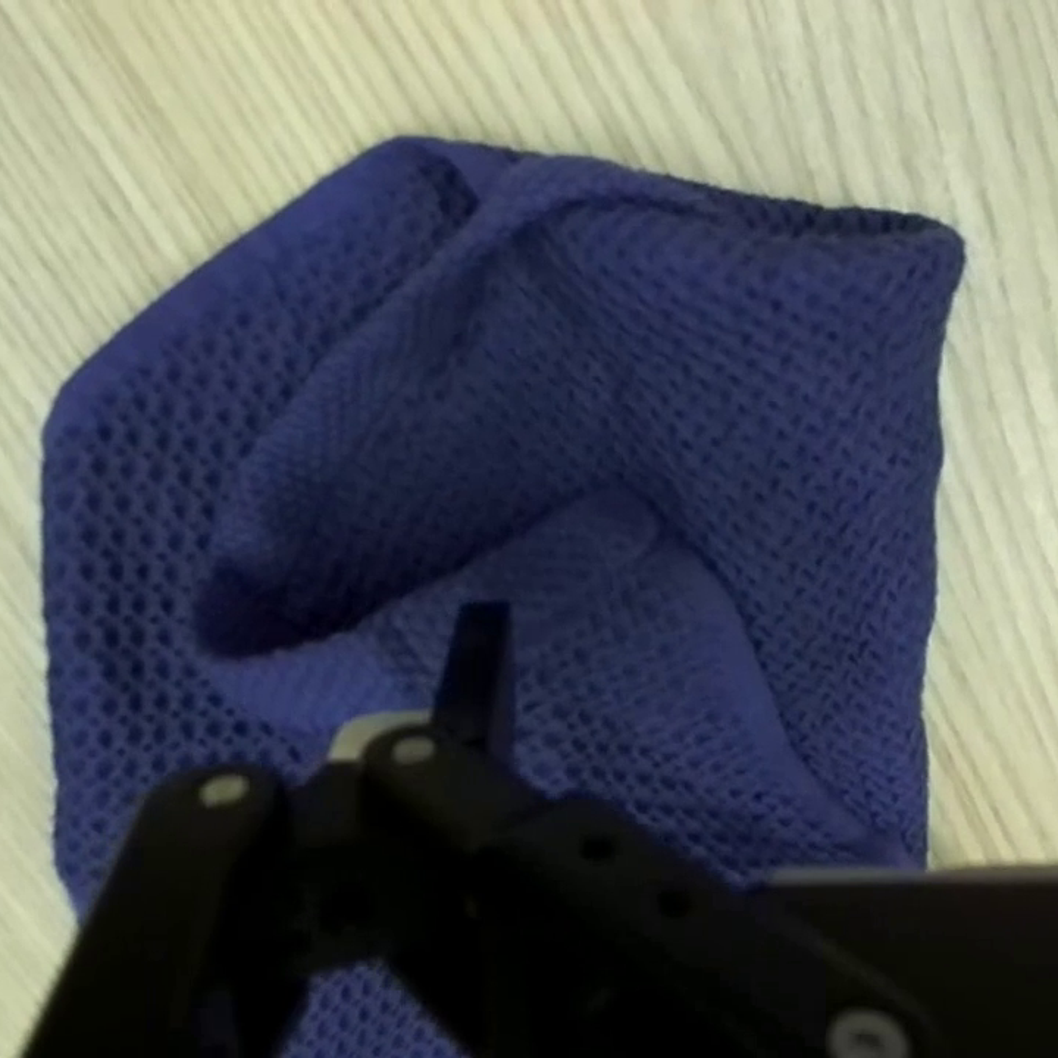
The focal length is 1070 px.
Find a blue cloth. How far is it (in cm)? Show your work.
Pixel: (535, 379)
Endpoints: (42, 534), (933, 492)
Apparent span = sqrt((933 - 42)**2 + (534 - 492)**2) = 892 px
True span ~ 16.6 cm
Distance from the camera = focal length * true span / apparent span = 1070 * 16.6 / 892 = 19.9 cm
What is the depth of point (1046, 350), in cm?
23.0
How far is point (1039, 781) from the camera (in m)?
0.25
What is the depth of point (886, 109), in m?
0.21
